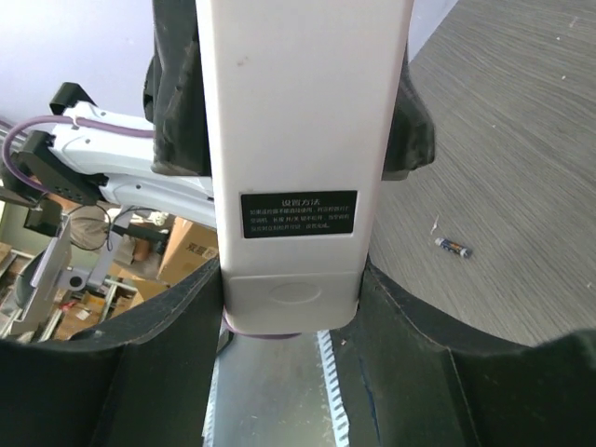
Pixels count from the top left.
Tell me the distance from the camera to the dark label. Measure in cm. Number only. 11
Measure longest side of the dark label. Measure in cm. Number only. 3
